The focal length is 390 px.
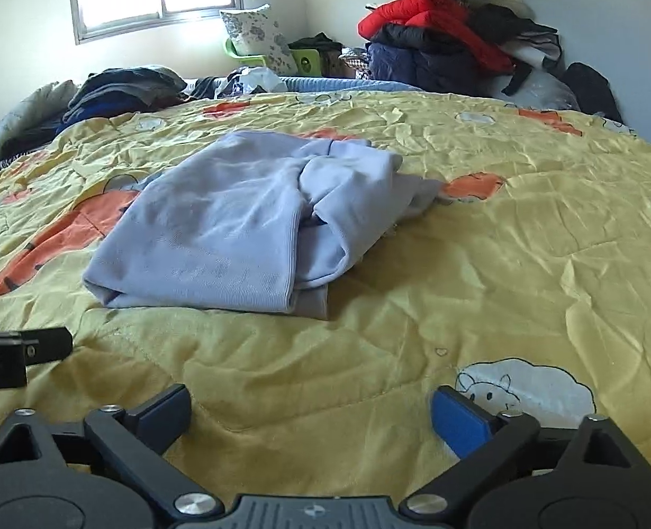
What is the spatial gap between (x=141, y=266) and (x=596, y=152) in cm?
56.4

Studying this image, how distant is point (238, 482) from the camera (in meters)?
0.123

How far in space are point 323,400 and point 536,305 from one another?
12.6 cm

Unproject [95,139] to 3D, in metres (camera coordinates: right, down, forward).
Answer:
(-0.426, -0.243, 0.624)

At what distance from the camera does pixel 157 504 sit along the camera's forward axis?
0.173ft

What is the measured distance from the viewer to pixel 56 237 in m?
0.295

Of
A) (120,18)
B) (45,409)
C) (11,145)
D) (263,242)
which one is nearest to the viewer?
(45,409)

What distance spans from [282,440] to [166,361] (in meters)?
0.070

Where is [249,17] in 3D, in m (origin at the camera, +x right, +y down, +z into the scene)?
(-0.431, -1.477, 1.987)

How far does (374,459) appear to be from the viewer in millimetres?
130

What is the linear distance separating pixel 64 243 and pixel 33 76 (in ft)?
6.868

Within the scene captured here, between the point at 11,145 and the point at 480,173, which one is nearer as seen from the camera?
the point at 480,173

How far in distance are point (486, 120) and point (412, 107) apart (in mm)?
124

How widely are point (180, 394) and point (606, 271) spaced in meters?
0.257

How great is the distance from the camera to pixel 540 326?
0.178m

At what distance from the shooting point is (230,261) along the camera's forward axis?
208mm

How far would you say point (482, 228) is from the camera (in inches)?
10.34

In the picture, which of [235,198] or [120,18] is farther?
[120,18]

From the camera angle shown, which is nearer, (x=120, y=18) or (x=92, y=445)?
(x=92, y=445)

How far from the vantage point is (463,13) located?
1353 mm

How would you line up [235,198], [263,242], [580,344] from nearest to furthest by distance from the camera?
[580,344] → [263,242] → [235,198]

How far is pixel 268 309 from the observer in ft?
0.614

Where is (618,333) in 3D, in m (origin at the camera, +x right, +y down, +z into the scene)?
(0.158, 0.033, 0.167)
